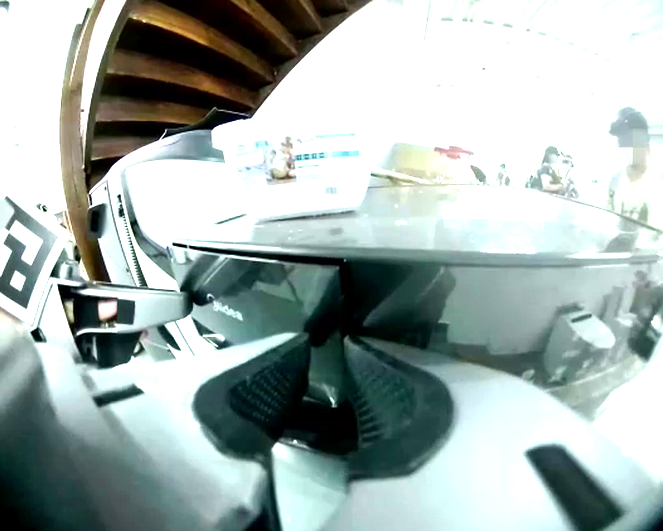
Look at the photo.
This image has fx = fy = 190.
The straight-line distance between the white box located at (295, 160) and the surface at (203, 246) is 10.9 centimeters.
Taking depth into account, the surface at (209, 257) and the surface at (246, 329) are 6.0 centimeters apart.
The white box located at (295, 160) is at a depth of 15.8 centimeters.
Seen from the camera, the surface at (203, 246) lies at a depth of 13.0 centimeters.
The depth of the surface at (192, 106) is 86.1 centimeters.
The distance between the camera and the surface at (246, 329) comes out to 13.4 centimeters.
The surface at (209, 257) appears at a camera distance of 12.7 centimeters.
